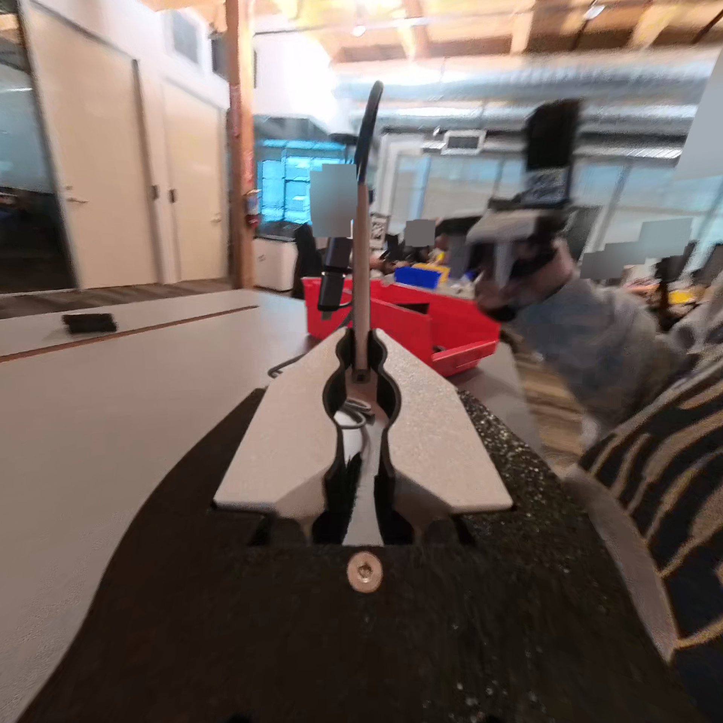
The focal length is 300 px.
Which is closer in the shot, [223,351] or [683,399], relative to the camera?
[683,399]

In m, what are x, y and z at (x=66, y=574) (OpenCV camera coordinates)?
(-0.151, 0.109, 0.156)

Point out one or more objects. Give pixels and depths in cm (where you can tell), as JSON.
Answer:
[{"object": "red bin", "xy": [411, 324], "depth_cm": 39.2}, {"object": "grey table", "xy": [137, 391], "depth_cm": 32.2}, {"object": "black plug", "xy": [331, 281], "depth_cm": 21.8}, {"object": "thin grey hub", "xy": [362, 266], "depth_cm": 13.4}, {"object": "black cable", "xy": [368, 125]}]

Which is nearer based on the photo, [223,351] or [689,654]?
[689,654]

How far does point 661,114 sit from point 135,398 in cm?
578.8

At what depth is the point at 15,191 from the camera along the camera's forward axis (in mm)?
2735

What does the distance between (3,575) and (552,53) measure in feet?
18.731

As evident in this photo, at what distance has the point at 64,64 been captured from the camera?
280.3 cm

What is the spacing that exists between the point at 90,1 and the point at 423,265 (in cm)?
399.0

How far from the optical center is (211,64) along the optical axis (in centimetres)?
403.5

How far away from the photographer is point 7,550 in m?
0.162

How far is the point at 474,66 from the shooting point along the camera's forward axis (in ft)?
11.869

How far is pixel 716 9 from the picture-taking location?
2.784m

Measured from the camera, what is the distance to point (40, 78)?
2.681 m

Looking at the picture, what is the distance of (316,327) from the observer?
21.69 inches

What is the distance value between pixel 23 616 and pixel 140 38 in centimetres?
523.2

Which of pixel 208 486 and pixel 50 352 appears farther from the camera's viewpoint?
pixel 50 352

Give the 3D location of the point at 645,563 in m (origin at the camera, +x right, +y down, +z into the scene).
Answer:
(0.170, 0.120, 0.181)
